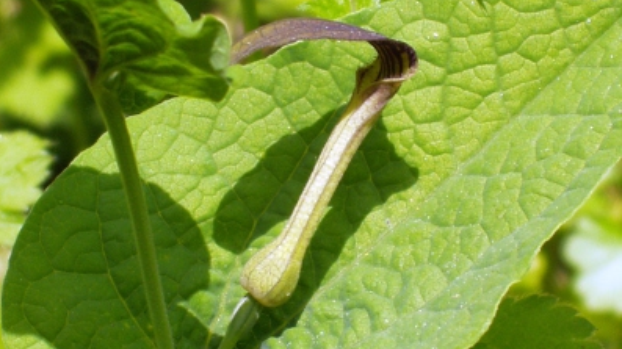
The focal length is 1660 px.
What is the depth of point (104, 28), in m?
0.157
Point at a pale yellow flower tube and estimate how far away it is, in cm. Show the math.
Pixel: (328, 174)
Opposite edges: (259, 299), (403, 43)
Span in pixels = sqrt((403 - 259)^2 + (299 - 43)^2) = 294 px
Physical span ≈ 3.0 cm
Distance from the camera = focal length * physical span / span in pixels = 1660 * 3.0 / 294 = 16.9 cm
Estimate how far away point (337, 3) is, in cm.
18.8
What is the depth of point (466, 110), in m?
0.177
